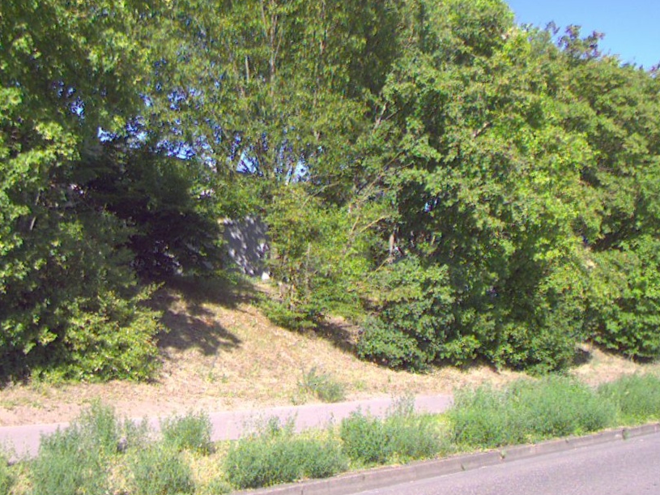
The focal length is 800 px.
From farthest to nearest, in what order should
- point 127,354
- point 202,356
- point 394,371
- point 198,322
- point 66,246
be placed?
point 394,371
point 198,322
point 202,356
point 127,354
point 66,246

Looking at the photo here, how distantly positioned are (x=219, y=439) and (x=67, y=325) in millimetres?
3631

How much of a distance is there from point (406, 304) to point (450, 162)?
9.89ft

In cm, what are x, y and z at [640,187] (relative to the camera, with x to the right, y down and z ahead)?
(1027, -184, 3092)

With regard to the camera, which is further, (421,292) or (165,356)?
(421,292)

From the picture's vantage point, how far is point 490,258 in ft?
67.0

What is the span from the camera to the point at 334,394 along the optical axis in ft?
48.9

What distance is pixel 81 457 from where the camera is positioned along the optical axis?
7.42 m

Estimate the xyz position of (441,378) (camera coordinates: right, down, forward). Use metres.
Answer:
(2.43, 2.86, 18.88)

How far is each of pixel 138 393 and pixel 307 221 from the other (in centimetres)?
900

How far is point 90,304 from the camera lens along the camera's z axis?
12.3 m

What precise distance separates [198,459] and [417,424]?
3.26 meters

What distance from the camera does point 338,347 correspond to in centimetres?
1856

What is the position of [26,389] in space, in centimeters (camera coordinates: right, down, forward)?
(-429, 191, 1078)

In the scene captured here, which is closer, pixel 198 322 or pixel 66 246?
pixel 66 246

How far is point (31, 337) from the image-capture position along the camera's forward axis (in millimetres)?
11693

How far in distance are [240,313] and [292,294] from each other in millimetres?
1541

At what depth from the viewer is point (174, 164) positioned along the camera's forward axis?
619 inches

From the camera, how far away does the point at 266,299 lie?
19587 millimetres

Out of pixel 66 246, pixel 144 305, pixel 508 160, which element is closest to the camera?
pixel 66 246

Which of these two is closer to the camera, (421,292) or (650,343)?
(421,292)

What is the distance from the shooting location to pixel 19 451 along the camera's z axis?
7.11m

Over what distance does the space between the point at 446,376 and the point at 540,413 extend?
24.9 ft
